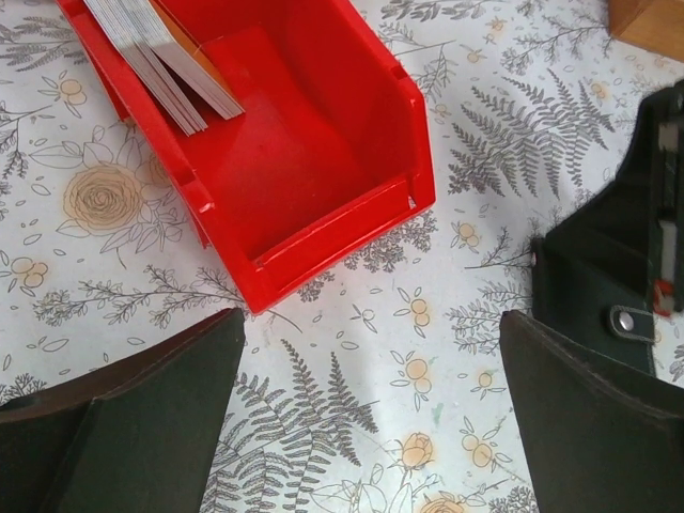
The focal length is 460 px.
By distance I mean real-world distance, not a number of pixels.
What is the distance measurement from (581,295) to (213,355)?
0.233 metres

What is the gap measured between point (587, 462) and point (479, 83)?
29.9cm

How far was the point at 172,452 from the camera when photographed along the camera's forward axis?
10.2cm

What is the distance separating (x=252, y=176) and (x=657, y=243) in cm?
21.4

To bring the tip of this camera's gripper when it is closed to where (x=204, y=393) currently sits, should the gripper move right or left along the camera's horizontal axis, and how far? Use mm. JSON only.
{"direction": "left", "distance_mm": 45}

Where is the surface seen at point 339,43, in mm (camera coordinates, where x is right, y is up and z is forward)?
(-1, 110, 239)

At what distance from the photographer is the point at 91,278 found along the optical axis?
0.813 ft

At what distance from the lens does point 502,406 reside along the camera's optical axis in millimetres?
262

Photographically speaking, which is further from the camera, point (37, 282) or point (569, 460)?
point (37, 282)

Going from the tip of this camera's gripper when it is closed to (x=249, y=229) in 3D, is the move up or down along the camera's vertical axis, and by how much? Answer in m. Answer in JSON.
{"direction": "up", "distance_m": 0.036}

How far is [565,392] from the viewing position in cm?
9.6

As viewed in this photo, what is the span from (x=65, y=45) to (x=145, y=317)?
172mm

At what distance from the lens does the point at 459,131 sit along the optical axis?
313 mm

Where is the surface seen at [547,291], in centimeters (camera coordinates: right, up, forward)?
(12.8, -2.2, 27.5)

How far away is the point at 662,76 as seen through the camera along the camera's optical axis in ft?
1.199

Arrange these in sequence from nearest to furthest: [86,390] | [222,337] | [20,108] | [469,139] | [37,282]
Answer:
[86,390] → [222,337] → [37,282] → [20,108] → [469,139]

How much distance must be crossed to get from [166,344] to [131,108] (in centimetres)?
12.4

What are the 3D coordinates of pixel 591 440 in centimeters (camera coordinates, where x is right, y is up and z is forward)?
(4.8, -3.6, 8.4)

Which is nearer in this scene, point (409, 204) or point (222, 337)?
point (222, 337)

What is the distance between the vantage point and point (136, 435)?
8.7 cm

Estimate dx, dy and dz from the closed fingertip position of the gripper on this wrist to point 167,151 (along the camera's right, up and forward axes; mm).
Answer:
(-80, 63, 43)

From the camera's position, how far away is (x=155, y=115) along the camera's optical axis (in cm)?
19.5

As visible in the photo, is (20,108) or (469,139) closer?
(20,108)

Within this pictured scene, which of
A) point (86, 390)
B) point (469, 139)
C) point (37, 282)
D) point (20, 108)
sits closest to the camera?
point (86, 390)

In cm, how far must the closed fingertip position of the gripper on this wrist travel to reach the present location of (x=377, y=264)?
12.8

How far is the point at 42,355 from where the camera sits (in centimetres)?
23.4

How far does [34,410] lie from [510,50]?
1.213 ft
